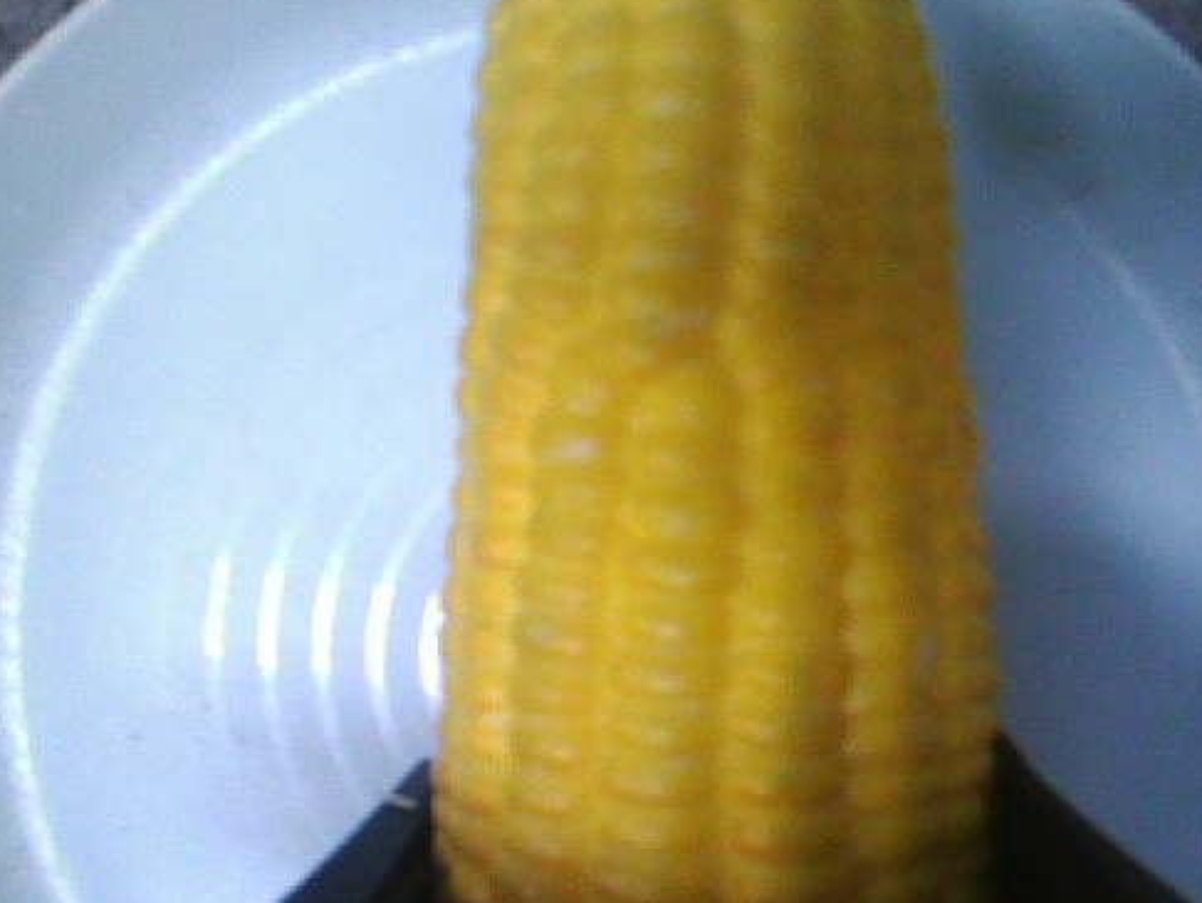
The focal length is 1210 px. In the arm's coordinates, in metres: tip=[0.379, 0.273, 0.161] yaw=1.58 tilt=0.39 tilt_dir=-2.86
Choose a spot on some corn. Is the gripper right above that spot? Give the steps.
Corn: at (718, 716)
Spot straight below the gripper: (723, 842)
Error right in the image ≈ 0.002 m
Error up in the image ≈ 0.016 m
Image right, in the arm's axes = (cos(yaw), sin(yaw)) = (cos(1.58), sin(1.58)) = (-0.009, 1.000)
Image up, in the arm's axes = (-sin(yaw), cos(yaw)) = (-1.000, -0.009)
Move = error right · image right + error up · image up = 0.002 · (-0.009, 1.000) + 0.016 · (-1.000, -0.009) = (-0.016, 0.002) m
Target = tip + move = (0.379, 0.273) + (-0.016, 0.002) = (0.363, 0.275) m
Length of the move = √((-0.016)² + 0.002²) = 0.016 m
Lined up (within 0.02 m)? 0.016 < 0.02, so yes
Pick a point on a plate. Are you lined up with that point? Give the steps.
Plate: at (186, 238)
Spot straight below the gripper: (723, 842)
Error right in the image ≈ -0.065 m
Error up in the image ≈ 0.067 m
Image right, in the arm's axes = (cos(yaw), sin(yaw)) = (cos(1.58), sin(1.58)) = (-0.009, 1.000)
Image up, in the arm's axes = (-sin(yaw), cos(yaw)) = (-1.000, -0.009)
Move = error right · image right + error up · image up = -0.065 · (-0.009, 1.000) + 0.067 · (-1.000, -0.009) = (-0.066, -0.066) m
Target = tip + move = (0.379, 0.273) + (-0.066, -0.066) = (0.313, 0.207) m
Length of the move = √((-0.066)² + (-0.066)²) = 0.093 m
Lined up (within 0.02 m)? 0.093 ≥ 0.02, so no
